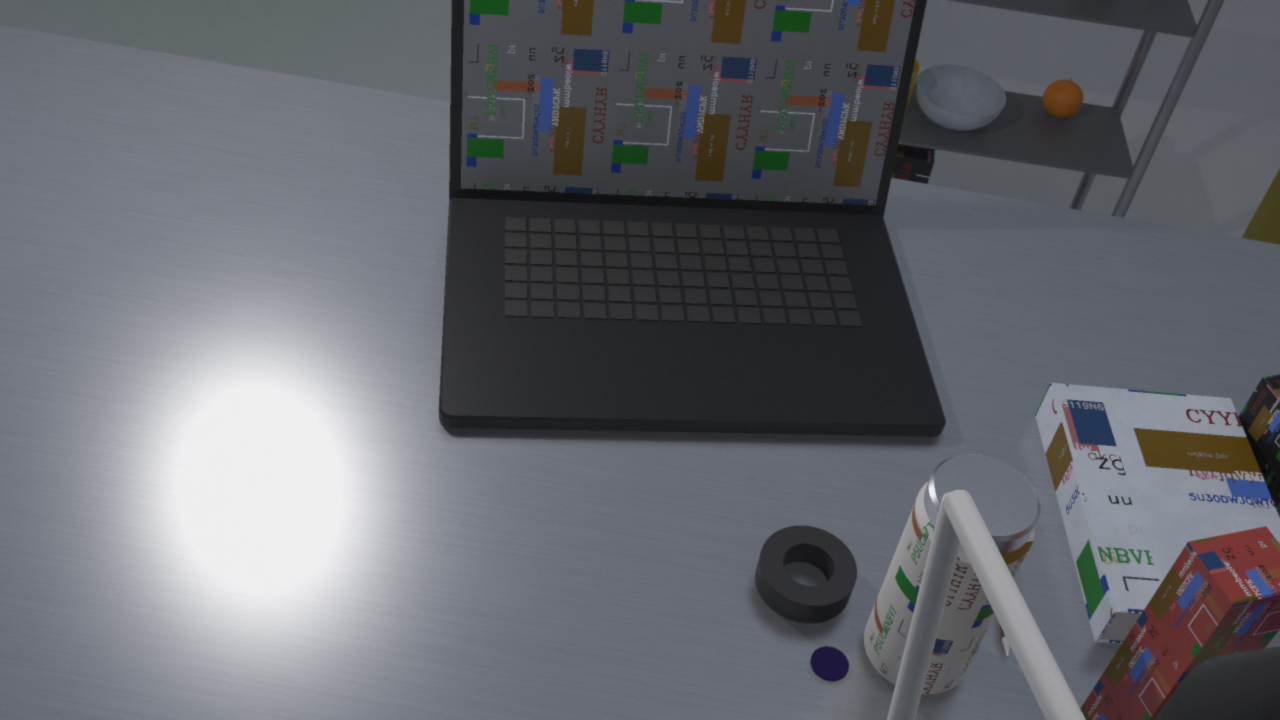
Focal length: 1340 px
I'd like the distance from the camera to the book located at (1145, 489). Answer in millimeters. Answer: About 877 mm
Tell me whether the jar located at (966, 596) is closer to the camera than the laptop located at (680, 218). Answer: Yes
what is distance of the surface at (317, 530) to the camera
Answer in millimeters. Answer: About 825 mm
